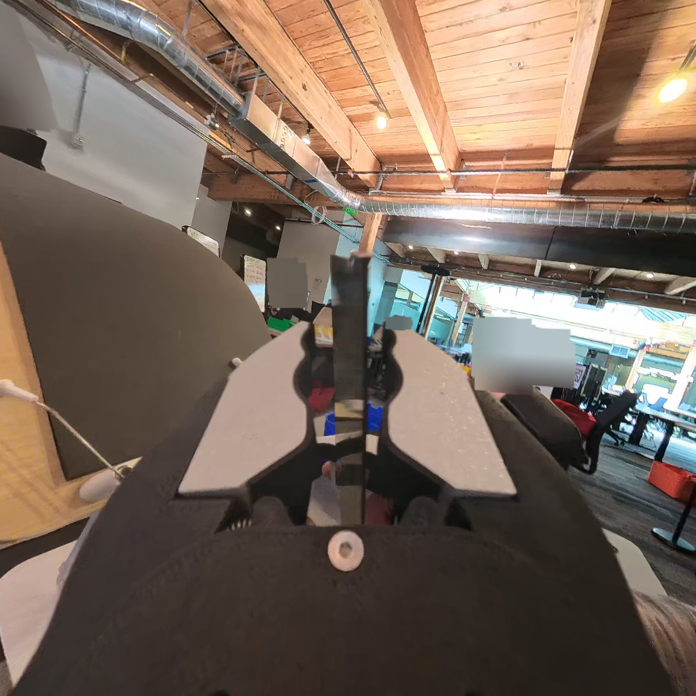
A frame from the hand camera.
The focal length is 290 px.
Input: Tell me the distance between the camera and the spot at pixel column 112, row 251.
Output: 0.31 m
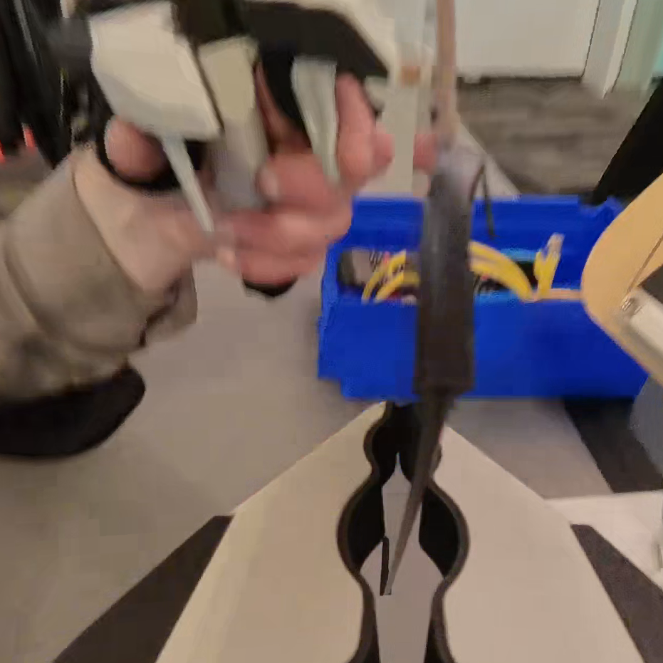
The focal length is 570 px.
Input: Tell me the distance between the camera and the spot at pixel column 235, row 124.
Output: 0.25 m
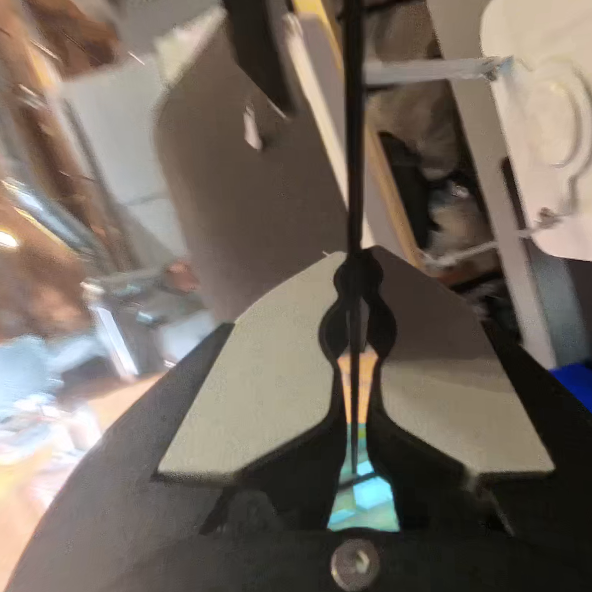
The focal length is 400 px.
Input: Tell me the distance between the camera and the spot at pixel column 394, row 444.
Output: 0.07 m
